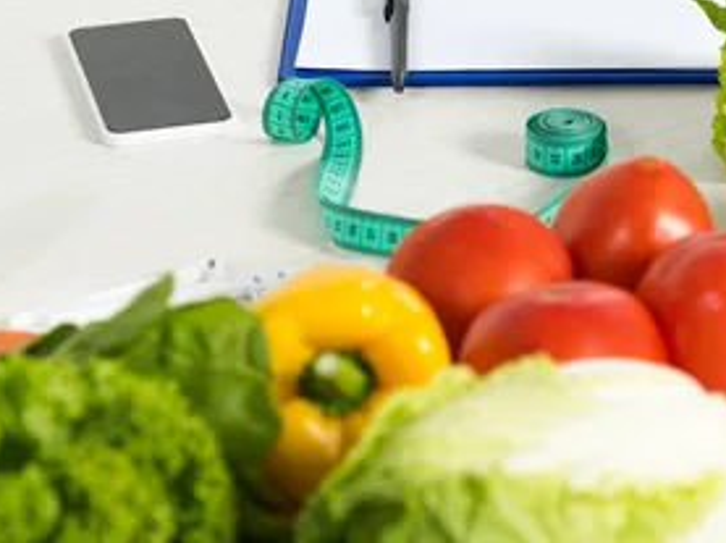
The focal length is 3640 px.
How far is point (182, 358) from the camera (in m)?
1.351
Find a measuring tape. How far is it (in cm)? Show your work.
Position in the image: (347, 153)
Edges: (263, 129), (604, 161)
Size in pixels = √((604 − 263)² + (161 − 129)²) = 342 px
Physical size ≈ 15.9 cm
Distance from the camera = focal length × physical size ÷ size in pixels = 3640 × 15.9 ÷ 342 = 169.2 cm
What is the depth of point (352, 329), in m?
1.411
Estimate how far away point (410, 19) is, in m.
1.829
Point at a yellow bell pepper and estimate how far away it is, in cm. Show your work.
Position in the image: (339, 363)
Edges: (279, 489), (383, 274)
Size in pixels = √((383 − 279)² + (489 − 274)²) = 239 px
Physical size ≈ 9.3 cm
Distance from the camera = focal length × physical size ÷ size in pixels = 3640 × 9.3 ÷ 239 = 141.6 cm
